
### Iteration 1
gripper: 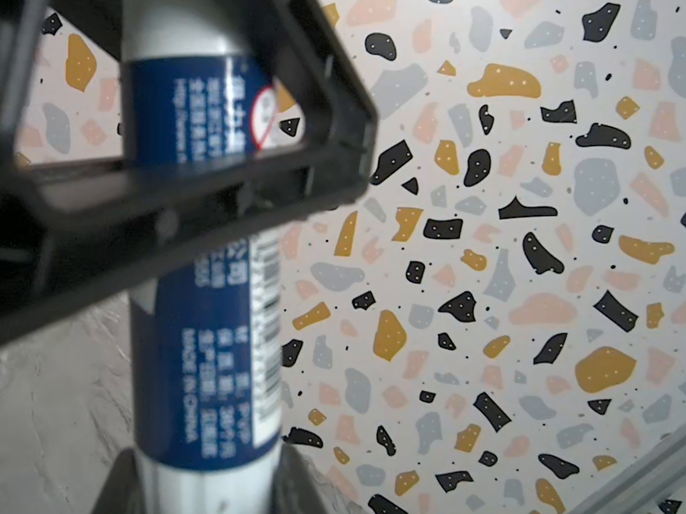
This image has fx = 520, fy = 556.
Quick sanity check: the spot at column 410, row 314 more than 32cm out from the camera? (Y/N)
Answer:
Y
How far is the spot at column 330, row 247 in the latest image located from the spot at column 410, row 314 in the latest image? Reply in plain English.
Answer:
The spot at column 330, row 247 in the latest image and the spot at column 410, row 314 in the latest image sit about 12.7cm from each other.

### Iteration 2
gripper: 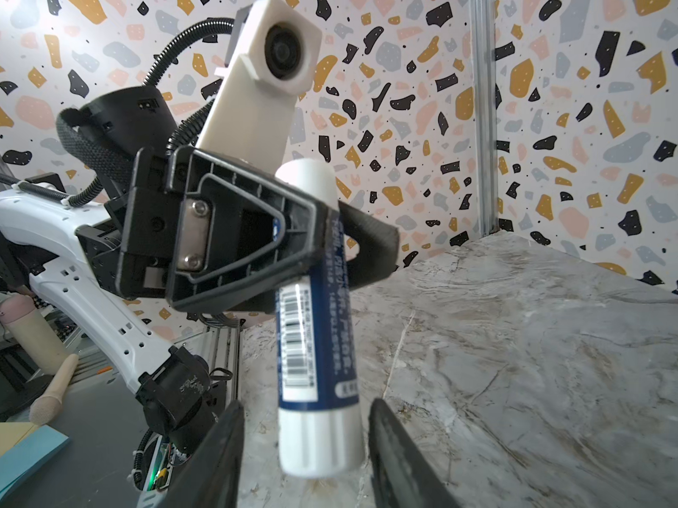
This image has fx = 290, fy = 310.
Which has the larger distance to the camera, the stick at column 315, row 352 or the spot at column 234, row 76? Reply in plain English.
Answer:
Between the stick at column 315, row 352 and the spot at column 234, row 76, the more distant from the lens is the spot at column 234, row 76.
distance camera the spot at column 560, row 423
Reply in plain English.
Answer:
The estimated depth of the spot at column 560, row 423 from the camera is 36.9cm.
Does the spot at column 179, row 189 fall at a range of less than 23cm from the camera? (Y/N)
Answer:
Y
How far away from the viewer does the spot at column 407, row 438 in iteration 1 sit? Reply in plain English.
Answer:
The spot at column 407, row 438 in iteration 1 has a depth from the camera of 77.0cm.
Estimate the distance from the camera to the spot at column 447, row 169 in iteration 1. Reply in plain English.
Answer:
The depth of the spot at column 447, row 169 in iteration 1 is 65.5cm.
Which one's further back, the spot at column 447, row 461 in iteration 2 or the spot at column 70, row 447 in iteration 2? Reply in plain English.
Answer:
Out of the spot at column 447, row 461 in iteration 2 and the spot at column 70, row 447 in iteration 2, the one further from the camera is the spot at column 70, row 447 in iteration 2.
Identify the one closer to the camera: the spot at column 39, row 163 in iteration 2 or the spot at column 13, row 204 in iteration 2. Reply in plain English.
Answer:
Comparing the spot at column 39, row 163 in iteration 2 with the spot at column 13, row 204 in iteration 2, the nearer to the camera is the spot at column 13, row 204 in iteration 2.
